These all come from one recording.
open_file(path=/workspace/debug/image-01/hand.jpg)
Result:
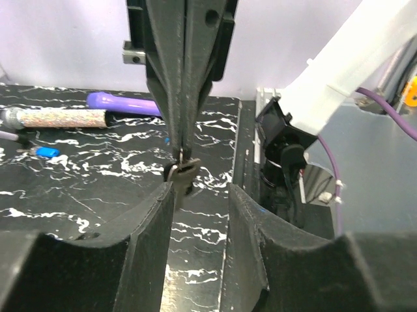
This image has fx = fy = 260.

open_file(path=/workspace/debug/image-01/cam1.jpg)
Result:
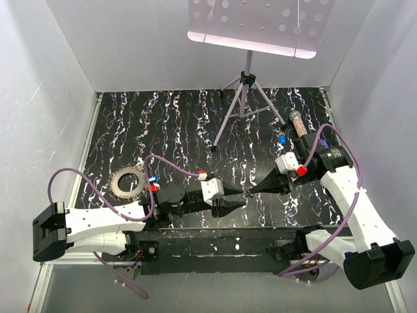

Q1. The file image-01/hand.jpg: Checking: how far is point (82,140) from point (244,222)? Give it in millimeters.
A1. around 541 mm

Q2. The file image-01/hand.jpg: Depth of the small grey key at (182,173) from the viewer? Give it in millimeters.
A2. around 162 mm

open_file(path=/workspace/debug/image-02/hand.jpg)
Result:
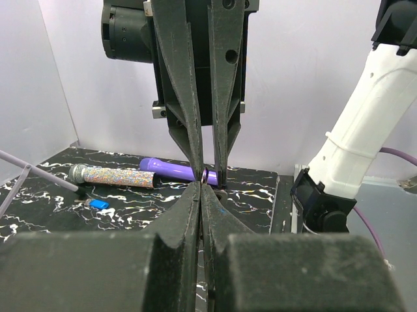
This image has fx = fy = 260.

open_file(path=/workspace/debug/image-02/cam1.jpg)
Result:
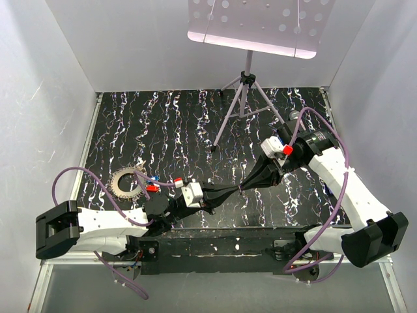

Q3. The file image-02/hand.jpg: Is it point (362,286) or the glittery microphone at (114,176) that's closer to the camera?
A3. point (362,286)

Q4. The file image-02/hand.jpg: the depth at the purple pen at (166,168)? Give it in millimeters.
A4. around 657 mm

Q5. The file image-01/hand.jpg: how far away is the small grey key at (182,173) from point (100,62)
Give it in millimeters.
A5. around 619 mm

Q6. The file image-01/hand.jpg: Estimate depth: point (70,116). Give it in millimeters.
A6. around 557 mm

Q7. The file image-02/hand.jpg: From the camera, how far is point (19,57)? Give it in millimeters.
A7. around 689 mm

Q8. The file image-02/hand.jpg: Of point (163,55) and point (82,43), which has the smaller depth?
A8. point (163,55)

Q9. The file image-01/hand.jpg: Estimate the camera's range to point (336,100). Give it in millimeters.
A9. around 318 mm

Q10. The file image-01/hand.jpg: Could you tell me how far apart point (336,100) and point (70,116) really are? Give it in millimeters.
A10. around 520 mm

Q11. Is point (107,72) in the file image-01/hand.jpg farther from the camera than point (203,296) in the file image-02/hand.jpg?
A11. yep

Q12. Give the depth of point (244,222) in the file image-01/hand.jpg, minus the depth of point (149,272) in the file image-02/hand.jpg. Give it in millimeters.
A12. 59 mm

